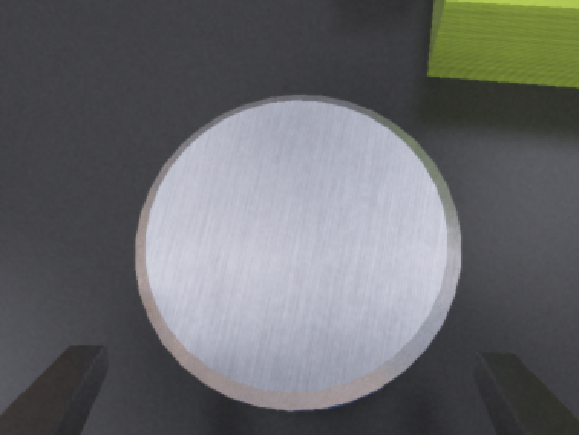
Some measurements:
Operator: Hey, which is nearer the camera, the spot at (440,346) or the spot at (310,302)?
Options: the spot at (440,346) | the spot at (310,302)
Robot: the spot at (310,302)
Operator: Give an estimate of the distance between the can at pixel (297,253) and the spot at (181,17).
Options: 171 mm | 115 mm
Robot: 115 mm
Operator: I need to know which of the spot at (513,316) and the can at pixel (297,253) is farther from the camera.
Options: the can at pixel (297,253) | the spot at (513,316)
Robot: the spot at (513,316)
